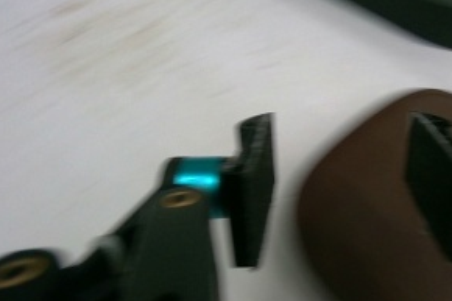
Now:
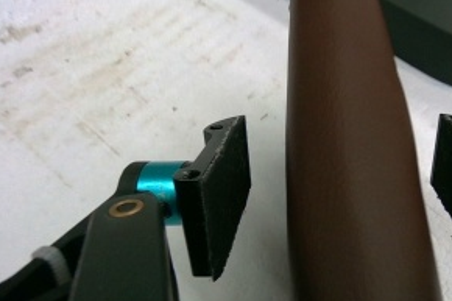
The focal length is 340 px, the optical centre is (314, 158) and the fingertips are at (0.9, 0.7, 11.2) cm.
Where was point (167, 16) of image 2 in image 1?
out of view
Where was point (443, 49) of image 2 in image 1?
[425, 11]
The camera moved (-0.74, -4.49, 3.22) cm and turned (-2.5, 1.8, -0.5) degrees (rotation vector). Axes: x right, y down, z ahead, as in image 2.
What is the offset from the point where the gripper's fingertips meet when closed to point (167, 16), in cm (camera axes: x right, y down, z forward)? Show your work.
In image 1: out of view, so can't triangulate
Depth ≈ 19.9 cm
Right of the camera = (x − centre x) × depth / focal length = (167 − 314) × 19.9 / 340 = -8.6 cm
Down from the camera = (y − centre y) × depth / focal length = (16 − 158) × 19.9 / 340 = -8.3 cm
Offset = (right, down, depth) − fingertips = (-8.6, -8.3, 19.9) − (0.9, 0.7, 11.2) = (-9.5, -9.0, 8.7) cm
Would the fingertips close on that exact spot? no
